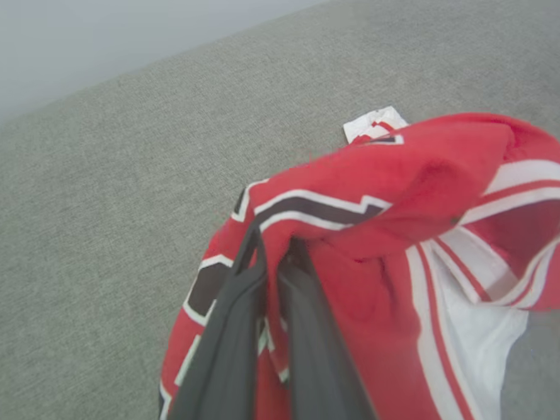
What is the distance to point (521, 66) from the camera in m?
0.256

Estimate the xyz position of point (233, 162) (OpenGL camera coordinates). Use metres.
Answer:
(-0.032, 0.033, -0.213)

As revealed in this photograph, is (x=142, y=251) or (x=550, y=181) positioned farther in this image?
(x=142, y=251)

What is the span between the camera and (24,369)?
0.155 meters

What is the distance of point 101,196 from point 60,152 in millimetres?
61

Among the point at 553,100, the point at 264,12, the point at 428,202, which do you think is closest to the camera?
the point at 428,202

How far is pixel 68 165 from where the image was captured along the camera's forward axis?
0.720ft

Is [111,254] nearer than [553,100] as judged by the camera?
Yes

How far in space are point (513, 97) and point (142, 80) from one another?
1.029 feet

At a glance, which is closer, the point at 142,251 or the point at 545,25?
the point at 142,251

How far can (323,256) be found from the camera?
0.099 metres

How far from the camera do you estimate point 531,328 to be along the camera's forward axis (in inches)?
6.31

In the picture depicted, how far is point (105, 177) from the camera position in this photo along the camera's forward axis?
8.32 inches

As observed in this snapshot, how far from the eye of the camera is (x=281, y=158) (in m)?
0.212

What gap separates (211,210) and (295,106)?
0.349 feet

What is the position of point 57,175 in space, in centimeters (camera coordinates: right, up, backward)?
(-15.6, 2.4, -21.6)

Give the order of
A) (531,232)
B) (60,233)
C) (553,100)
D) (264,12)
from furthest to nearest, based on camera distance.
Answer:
(264,12) > (553,100) > (60,233) > (531,232)

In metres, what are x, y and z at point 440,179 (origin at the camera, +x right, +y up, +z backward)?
(0.049, 0.009, -0.093)

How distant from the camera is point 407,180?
3.55 inches

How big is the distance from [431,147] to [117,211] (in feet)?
0.602

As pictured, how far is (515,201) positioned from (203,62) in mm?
268

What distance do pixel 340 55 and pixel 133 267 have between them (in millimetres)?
239

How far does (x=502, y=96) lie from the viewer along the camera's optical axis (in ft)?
0.776
